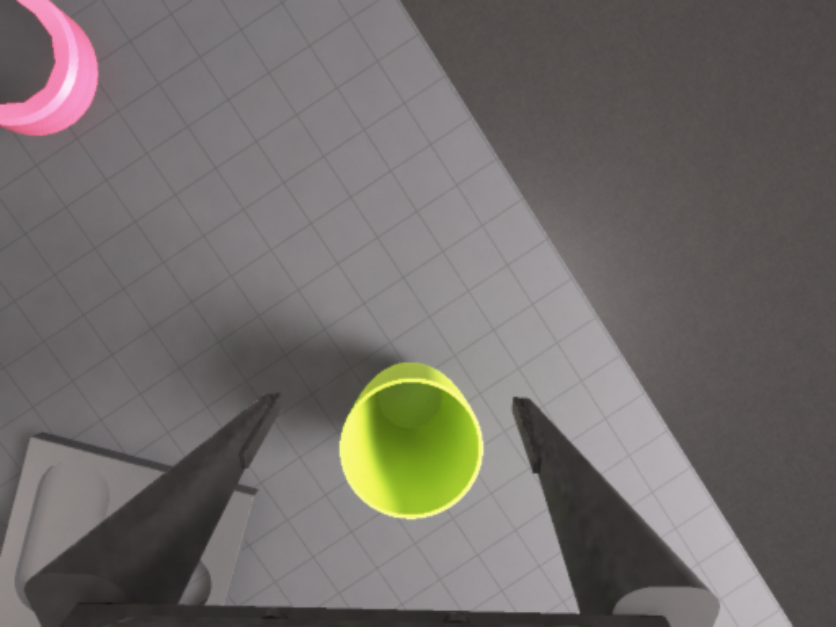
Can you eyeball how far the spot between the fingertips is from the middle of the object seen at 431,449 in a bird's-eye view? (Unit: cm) 3.3 cm
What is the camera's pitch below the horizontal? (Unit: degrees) 87°
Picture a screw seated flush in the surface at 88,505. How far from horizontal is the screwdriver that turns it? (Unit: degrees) 90°
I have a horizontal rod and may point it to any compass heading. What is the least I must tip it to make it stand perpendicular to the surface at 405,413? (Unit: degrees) 90°
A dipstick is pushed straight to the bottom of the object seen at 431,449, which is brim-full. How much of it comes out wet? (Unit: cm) 9.8 cm
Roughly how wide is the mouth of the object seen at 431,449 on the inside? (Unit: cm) 6.7 cm
